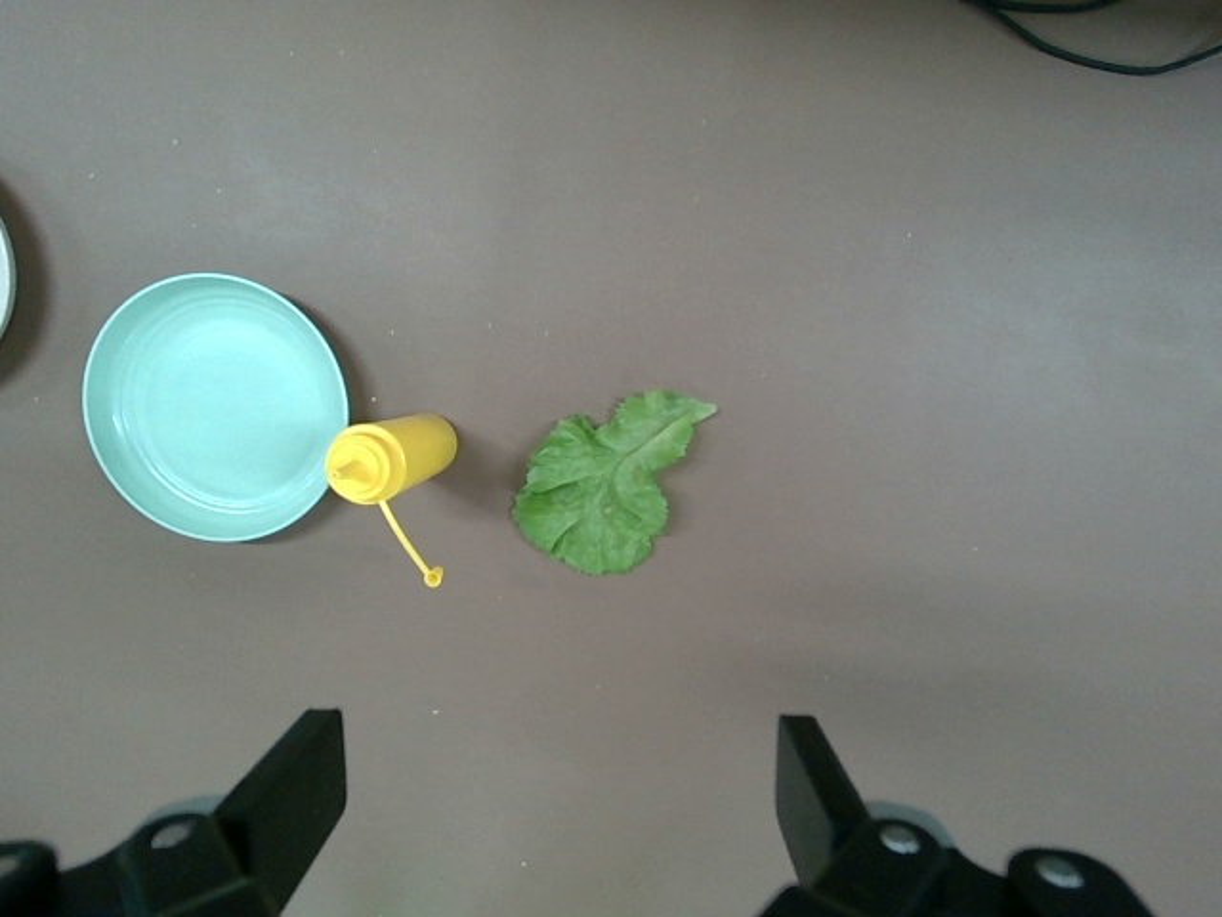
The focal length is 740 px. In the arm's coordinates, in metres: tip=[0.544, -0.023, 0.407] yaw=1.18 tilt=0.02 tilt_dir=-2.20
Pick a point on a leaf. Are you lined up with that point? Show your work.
Leaf: at (592, 505)
Where the gripper would land: (608, 483)
Offset right in the picture ≈ -0.012 m
Offset up in the picture ≈ -0.017 m
Picture right, in the arm's axes = (cos(yaw), sin(yaw)) = (cos(1.18), sin(1.18)) = (0.381, 0.925)
Picture up, in the arm's axes = (-sin(yaw), cos(yaw)) = (-0.925, 0.381)
Move = offset right × picture right + offset up × picture up = -0.012 × (0.381, 0.925) + (-0.017) × (-0.925, 0.381) = (0.011, -0.018) m
Target = tip + move = (0.544, -0.023) + (0.011, -0.018) = (0.555, -0.041) m
Length of the move = √(0.011² + (-0.018)²) = 0.021 m
Lined up (within 0.02 m)? 0.021 ≥ 0.02, so no
